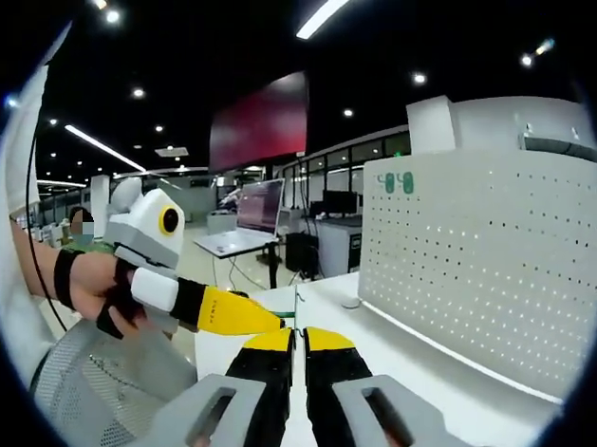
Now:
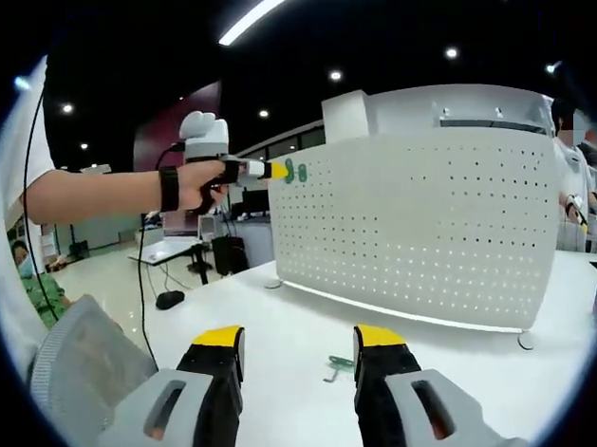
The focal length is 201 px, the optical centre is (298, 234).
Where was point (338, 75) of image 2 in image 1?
[422, 78]
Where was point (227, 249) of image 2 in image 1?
[302, 248]
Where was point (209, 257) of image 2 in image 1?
[280, 250]
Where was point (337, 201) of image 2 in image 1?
[443, 225]
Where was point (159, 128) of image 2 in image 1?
[237, 115]
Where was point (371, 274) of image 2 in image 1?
[461, 317]
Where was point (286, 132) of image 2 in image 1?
[370, 134]
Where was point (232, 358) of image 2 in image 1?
on the gripper
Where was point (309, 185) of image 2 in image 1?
[412, 200]
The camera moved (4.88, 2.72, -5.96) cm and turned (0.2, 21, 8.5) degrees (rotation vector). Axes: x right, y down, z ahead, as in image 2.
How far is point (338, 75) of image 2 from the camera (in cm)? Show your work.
In image 1: (422, 78)
Lens distortion: too large to triangulate
Depth ~ 195.2 cm
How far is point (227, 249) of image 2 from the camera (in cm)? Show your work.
In image 1: (302, 248)
Lens distortion: small
Without the rotation = (302, 248) rotated by (-0.2, -21, -8.5) degrees = (228, 255)
Parallax in y = 255 - 249 = 6 px, too small to triangulate
Depth ~ 260.0 cm
